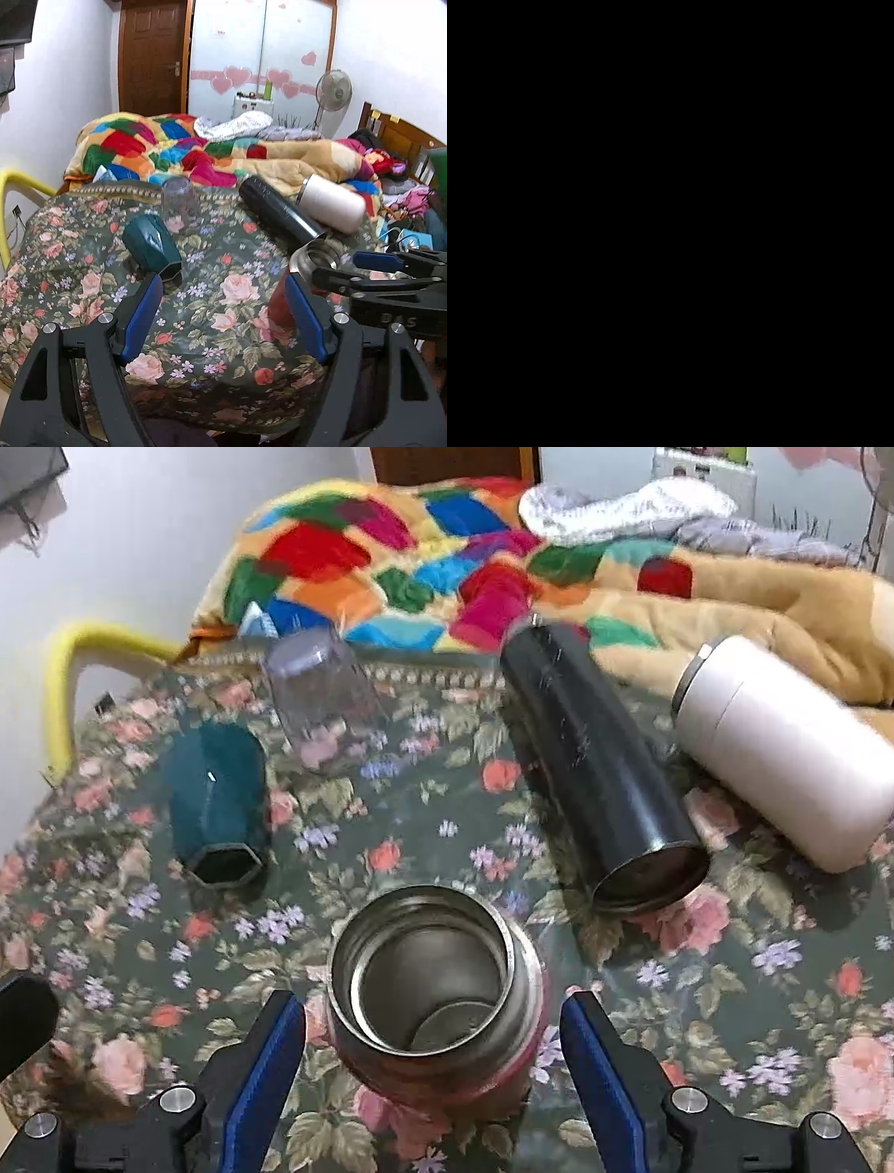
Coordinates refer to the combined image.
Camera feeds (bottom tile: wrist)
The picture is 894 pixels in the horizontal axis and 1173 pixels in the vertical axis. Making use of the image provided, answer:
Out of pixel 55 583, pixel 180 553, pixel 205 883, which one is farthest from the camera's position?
pixel 180 553

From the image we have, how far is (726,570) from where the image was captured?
55.2 centimetres

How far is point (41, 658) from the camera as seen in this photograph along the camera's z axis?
90.7 cm

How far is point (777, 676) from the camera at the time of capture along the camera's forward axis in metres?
0.217

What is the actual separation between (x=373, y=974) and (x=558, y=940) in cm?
13.6

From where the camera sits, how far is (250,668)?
0.588 m

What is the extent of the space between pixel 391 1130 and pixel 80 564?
4.876 feet

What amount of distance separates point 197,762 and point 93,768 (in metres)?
0.310

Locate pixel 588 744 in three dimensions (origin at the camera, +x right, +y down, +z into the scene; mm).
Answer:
(68, -32, 233)

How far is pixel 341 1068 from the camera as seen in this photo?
202 mm

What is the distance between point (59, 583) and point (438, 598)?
3.421 feet

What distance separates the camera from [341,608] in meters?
0.618

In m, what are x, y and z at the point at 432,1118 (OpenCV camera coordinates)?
(-0.006, 0.131, 0.184)

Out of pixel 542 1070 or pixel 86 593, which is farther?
pixel 86 593

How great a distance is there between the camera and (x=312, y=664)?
0.950ft

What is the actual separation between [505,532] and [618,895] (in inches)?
29.02

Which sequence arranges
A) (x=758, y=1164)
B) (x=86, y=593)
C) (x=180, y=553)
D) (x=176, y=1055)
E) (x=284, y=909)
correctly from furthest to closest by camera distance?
(x=180, y=553) → (x=86, y=593) → (x=284, y=909) → (x=176, y=1055) → (x=758, y=1164)

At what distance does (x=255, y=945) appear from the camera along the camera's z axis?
0.253 meters

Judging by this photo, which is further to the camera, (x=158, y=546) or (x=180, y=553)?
(x=180, y=553)

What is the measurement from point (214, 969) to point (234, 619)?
0.634 m

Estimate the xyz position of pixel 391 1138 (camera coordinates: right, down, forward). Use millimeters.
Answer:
(-23, 140, 179)

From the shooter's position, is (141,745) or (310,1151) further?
(141,745)

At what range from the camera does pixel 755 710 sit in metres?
0.220
